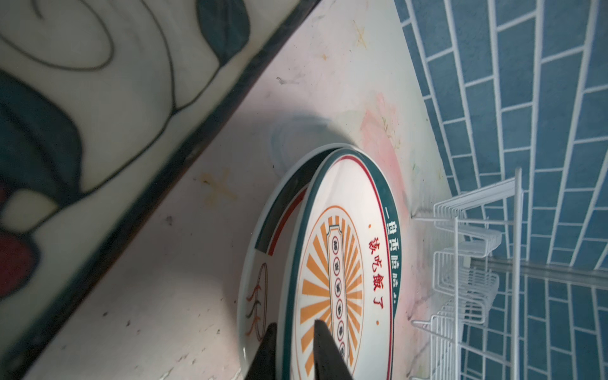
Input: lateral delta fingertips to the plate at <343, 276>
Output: 4.1 cm to the right
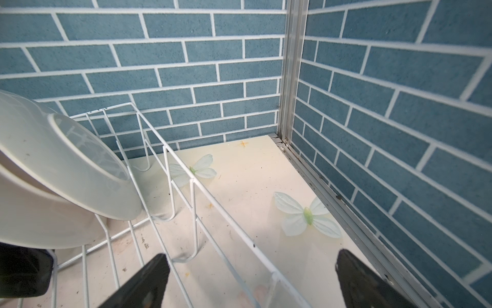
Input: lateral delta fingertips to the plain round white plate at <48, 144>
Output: 19.1 cm to the left
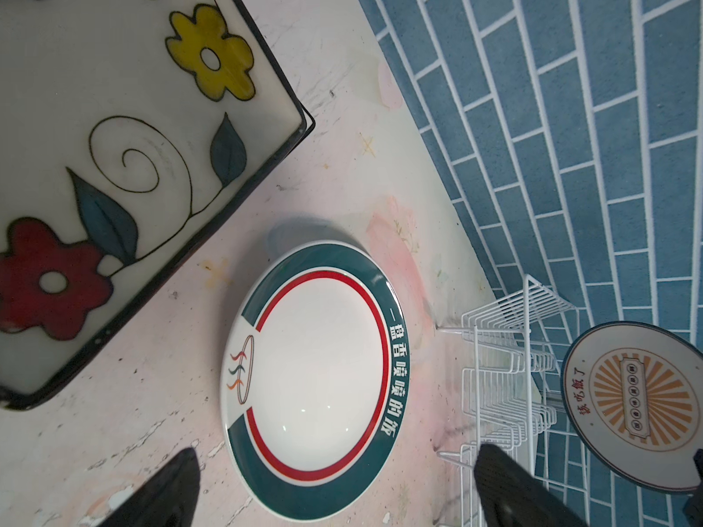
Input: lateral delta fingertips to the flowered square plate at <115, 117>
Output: 10.1 cm to the left
